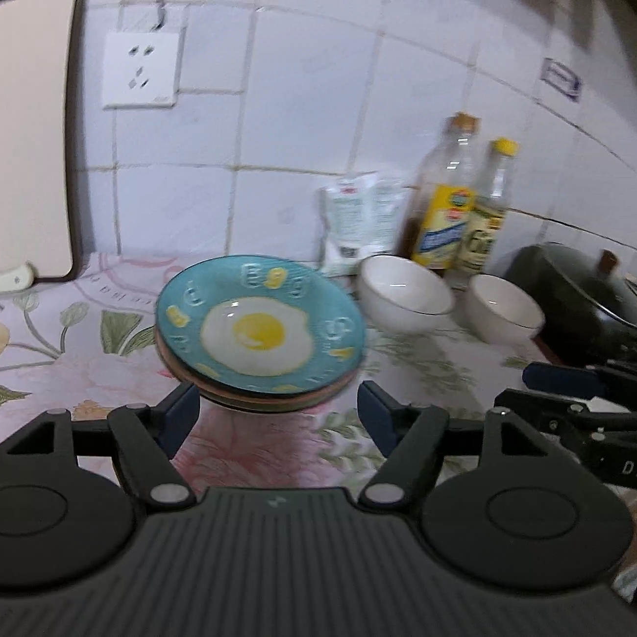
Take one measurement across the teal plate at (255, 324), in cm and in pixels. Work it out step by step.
Physical size ≈ 19.1 cm
Opposite edges: (156, 310), (364, 338)
Size in the image = √((364 - 156)² + (338 - 310)²) = 210 px
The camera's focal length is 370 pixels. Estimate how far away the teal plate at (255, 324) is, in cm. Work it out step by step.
Distance from the camera = focal length × physical size / size in the image = 370 × 19.1 / 210 = 33.7 cm
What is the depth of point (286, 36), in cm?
32.8
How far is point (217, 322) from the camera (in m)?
0.356
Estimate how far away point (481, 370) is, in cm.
36.7
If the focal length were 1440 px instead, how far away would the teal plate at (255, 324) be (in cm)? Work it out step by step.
Distance from the camera = focal length × physical size / size in the image = 1440 × 19.1 / 210 = 131.0 cm
